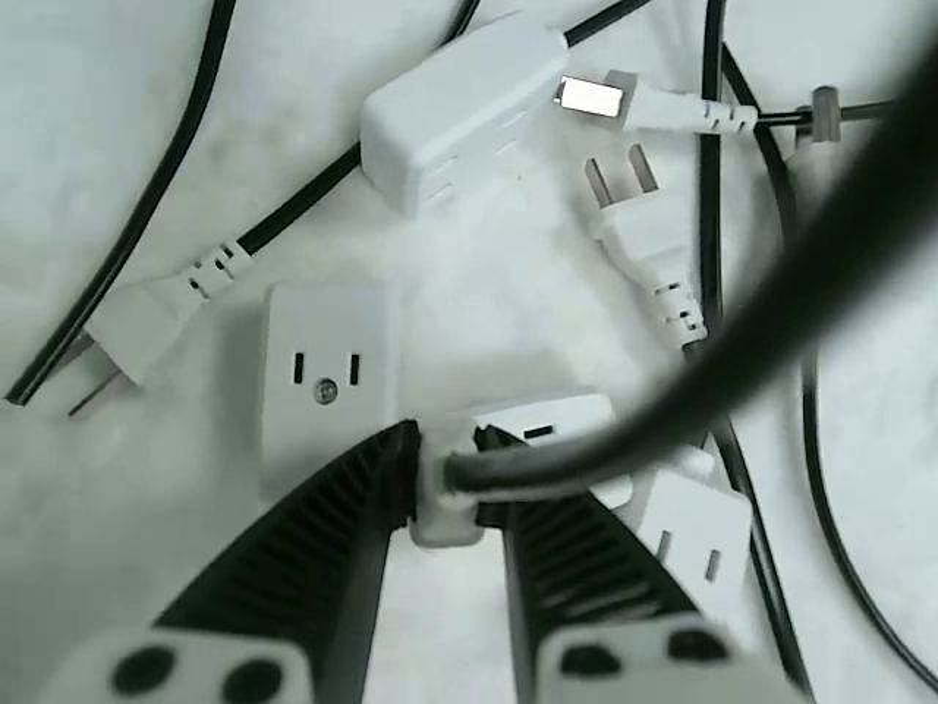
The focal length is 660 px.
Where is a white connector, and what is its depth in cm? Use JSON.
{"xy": [642, 231], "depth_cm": 15.5}
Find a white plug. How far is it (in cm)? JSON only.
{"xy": [330, 358], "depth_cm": 13.8}
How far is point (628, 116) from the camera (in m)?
0.16
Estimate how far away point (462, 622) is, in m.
0.15
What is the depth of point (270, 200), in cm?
15.6
